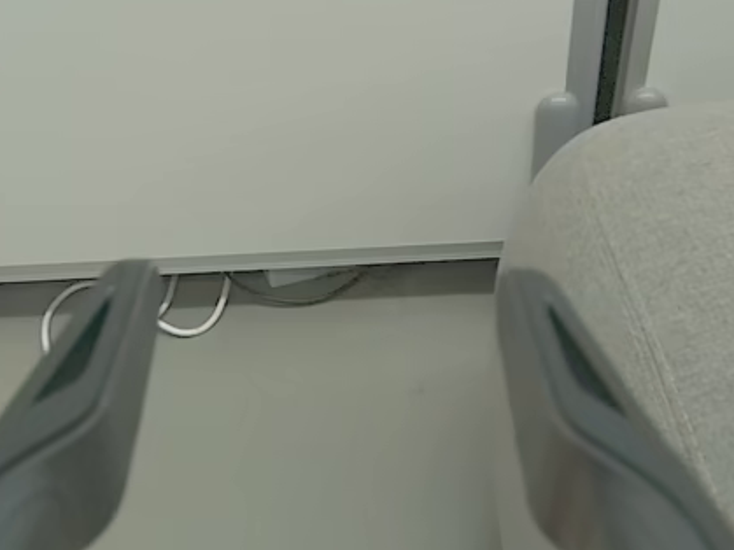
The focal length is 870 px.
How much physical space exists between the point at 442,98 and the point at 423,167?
0.238 feet

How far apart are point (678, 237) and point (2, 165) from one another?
646 mm

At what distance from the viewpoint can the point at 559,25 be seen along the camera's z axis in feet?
2.461

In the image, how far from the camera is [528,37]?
75.4cm

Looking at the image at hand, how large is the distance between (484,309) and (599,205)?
0.474 m

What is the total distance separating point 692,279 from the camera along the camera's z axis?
0.370 metres

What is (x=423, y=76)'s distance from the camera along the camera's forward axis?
771mm

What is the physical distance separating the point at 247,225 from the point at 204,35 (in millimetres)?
199

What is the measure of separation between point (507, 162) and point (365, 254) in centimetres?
17.2

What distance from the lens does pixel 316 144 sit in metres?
0.807

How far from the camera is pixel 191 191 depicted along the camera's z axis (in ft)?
2.726

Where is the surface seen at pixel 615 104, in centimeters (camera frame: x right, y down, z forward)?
(23.0, -16.0, 80.2)

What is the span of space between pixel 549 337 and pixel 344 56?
0.696 meters

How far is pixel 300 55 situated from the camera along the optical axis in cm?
75.4

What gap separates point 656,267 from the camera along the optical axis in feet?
1.272

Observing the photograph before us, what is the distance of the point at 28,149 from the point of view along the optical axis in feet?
2.610

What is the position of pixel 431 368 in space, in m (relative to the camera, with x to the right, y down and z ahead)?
(0.061, 0.092, 0.845)

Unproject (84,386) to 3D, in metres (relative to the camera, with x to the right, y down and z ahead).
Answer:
(-0.029, 0.011, 0.085)
